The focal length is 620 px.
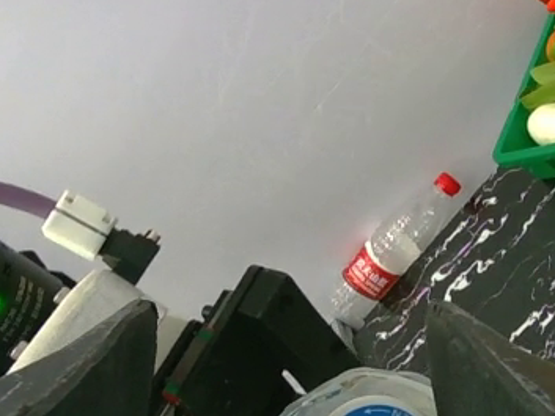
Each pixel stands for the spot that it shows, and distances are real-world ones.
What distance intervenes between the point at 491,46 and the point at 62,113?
1.669 feet

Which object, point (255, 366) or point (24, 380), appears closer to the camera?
point (24, 380)

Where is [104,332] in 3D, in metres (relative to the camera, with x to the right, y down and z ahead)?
(-0.033, 0.024, 0.118)

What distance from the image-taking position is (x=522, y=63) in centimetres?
73.8

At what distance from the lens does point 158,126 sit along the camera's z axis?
74.0 cm

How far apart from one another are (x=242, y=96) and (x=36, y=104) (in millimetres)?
235

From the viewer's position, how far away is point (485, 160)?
2.556 ft

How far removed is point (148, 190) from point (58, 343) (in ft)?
2.01

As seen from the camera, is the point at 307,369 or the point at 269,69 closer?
the point at 307,369

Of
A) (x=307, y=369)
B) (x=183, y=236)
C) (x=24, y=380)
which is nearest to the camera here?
(x=24, y=380)

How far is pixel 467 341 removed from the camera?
0.11m

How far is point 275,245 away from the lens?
2.687 ft

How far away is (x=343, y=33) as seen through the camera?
0.71 metres

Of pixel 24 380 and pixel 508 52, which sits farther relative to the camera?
pixel 508 52

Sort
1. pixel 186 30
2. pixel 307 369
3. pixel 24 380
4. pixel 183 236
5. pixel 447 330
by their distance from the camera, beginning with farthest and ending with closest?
pixel 183 236 → pixel 186 30 → pixel 307 369 → pixel 447 330 → pixel 24 380

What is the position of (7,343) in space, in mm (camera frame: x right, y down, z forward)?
(-102, 51, 233)

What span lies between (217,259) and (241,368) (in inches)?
23.15

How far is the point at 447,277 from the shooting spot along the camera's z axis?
0.72 m

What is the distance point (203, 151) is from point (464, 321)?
655mm

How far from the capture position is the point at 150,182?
768 mm

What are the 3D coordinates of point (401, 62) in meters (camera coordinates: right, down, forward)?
(0.147, -0.172, 0.729)

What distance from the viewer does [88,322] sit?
6.84 inches

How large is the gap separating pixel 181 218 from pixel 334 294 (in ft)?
0.73
